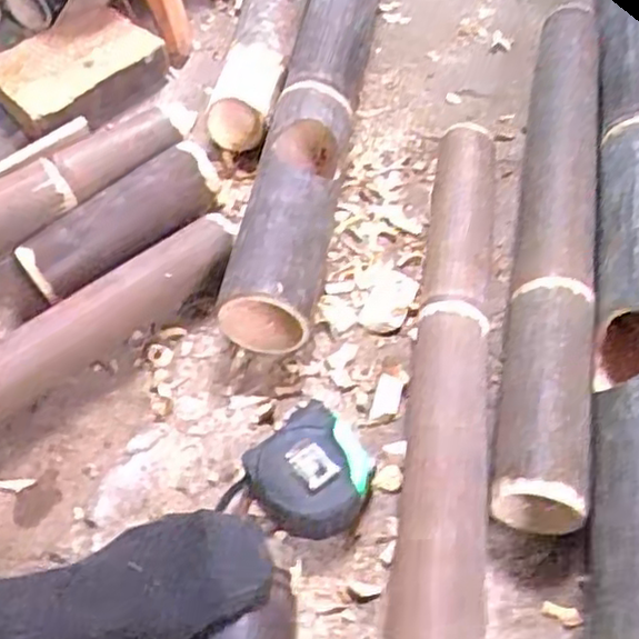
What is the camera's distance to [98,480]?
1.930 ft

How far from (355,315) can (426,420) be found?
0.132 meters

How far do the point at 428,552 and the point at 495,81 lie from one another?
0.565 meters

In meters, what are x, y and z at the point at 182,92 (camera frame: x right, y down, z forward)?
(-0.147, -0.243, 0.836)

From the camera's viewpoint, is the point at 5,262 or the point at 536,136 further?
the point at 536,136

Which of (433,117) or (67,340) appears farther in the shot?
(433,117)

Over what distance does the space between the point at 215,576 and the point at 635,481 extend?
0.853 ft

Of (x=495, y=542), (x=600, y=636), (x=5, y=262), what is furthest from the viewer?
(x=5, y=262)

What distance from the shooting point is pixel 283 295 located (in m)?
0.586

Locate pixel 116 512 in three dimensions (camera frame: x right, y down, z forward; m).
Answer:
(-0.144, 0.137, 0.561)

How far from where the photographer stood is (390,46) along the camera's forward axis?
0.897 metres

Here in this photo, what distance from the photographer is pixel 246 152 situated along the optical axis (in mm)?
761

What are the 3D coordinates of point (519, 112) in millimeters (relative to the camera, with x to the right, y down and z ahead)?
(206, -213, 804)

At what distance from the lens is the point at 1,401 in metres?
0.609

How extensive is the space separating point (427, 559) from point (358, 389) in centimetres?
16.5

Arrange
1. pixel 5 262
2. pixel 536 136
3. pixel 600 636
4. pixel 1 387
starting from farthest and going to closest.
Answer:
pixel 536 136
pixel 5 262
pixel 1 387
pixel 600 636

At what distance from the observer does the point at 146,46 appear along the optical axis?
2.721 ft

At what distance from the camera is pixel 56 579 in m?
0.466

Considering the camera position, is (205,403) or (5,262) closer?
(205,403)

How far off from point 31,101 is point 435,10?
498mm

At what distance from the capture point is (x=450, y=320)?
0.590 meters

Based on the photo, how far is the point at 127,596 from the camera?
45.0 cm

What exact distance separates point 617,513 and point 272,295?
276mm
